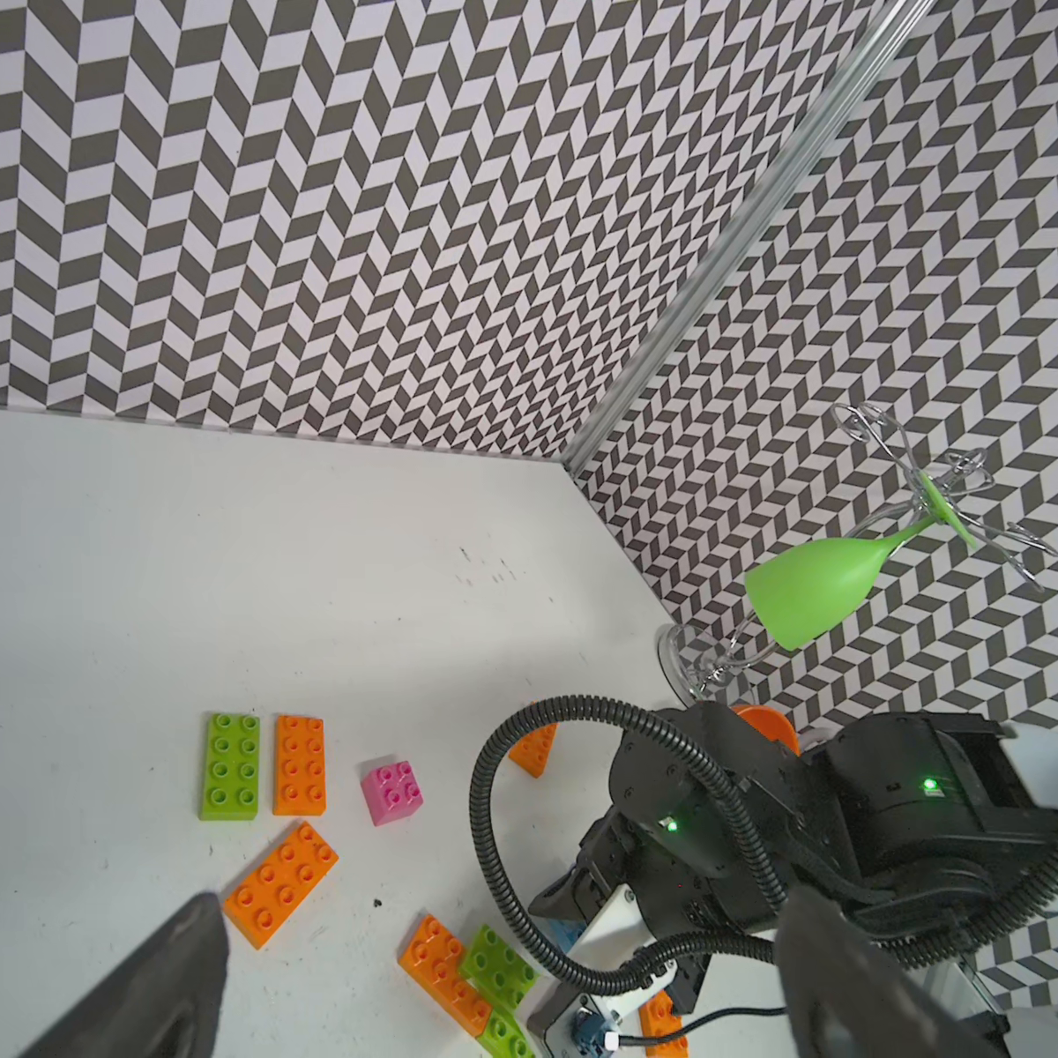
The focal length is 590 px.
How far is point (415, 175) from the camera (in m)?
0.522
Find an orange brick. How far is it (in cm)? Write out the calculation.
Pixel: (431, 960)
Endpoints: (413, 937), (490, 1015)
Apparent size = sqrt((490 - 413)^2 + (1015 - 937)^2) = 110 px
Real size: about 6.6 cm
Distance from the camera = focal length * real size / apparent size = 590 * 6.6 / 110 = 35.4 cm
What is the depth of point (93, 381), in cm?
50.8
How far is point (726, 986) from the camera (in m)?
0.486
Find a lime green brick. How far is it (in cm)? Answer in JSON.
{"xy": [231, 743], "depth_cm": 38.5}
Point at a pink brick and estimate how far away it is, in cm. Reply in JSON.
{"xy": [390, 784], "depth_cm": 41.8}
